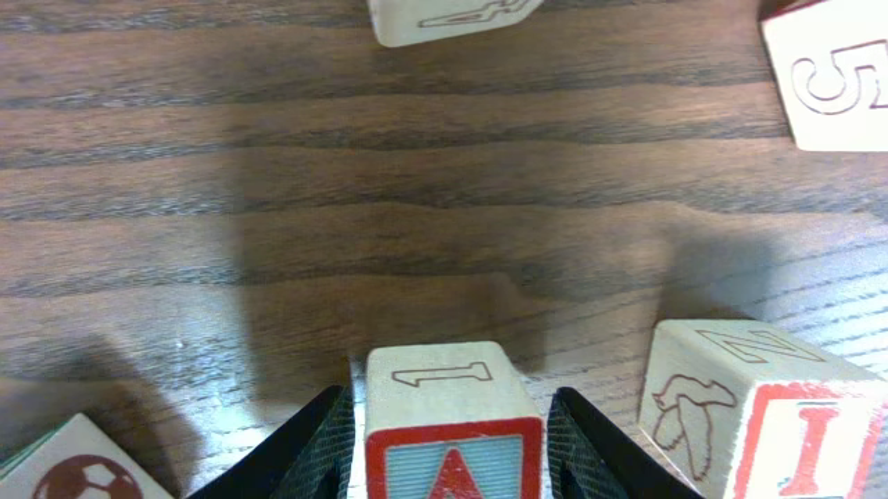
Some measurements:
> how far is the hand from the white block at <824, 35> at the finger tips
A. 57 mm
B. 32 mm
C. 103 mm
C. 103 mm
